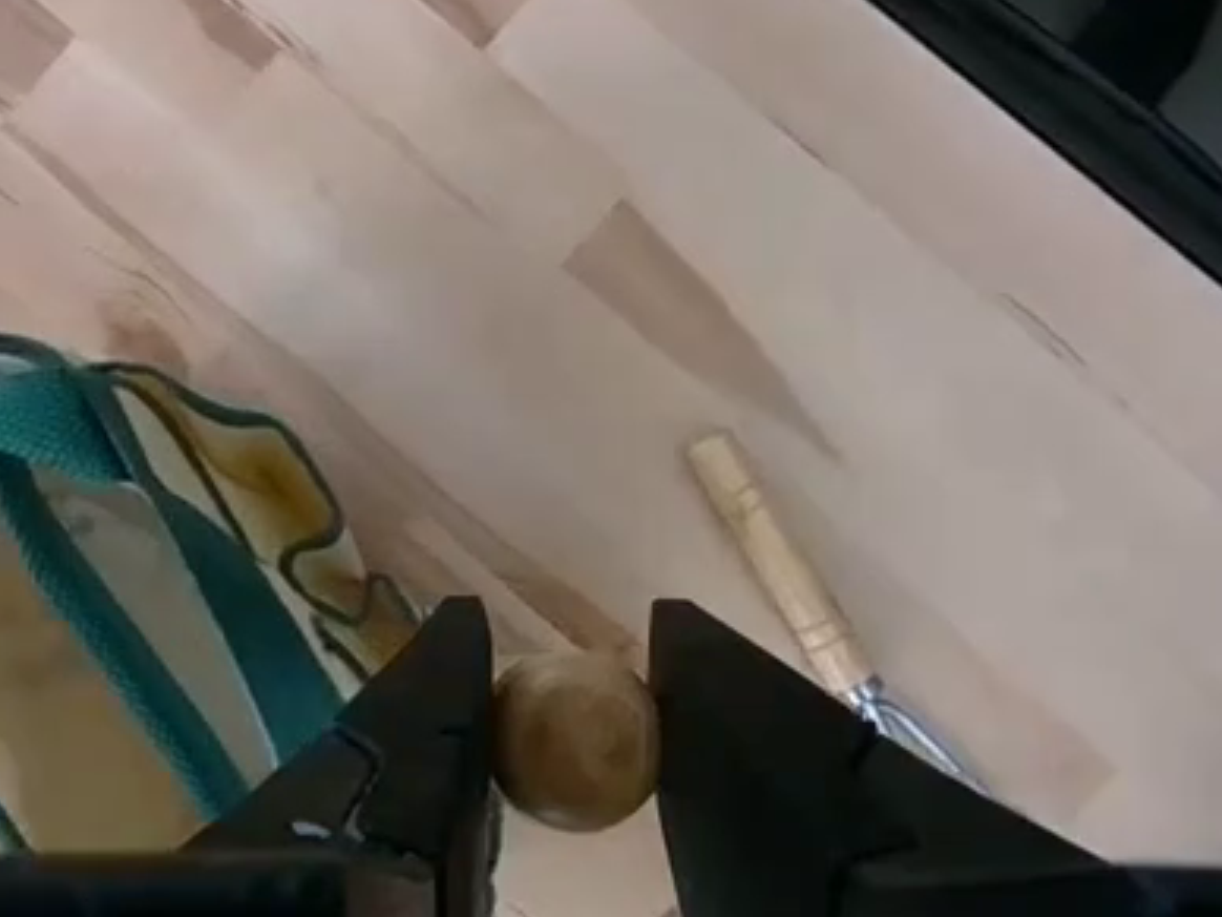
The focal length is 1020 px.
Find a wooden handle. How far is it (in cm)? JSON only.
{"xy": [798, 594], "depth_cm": 33.0}
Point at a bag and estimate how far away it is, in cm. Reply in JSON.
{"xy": [48, 619], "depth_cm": 23.7}
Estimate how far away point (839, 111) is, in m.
0.344
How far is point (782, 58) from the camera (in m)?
0.346
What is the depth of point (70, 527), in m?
0.232
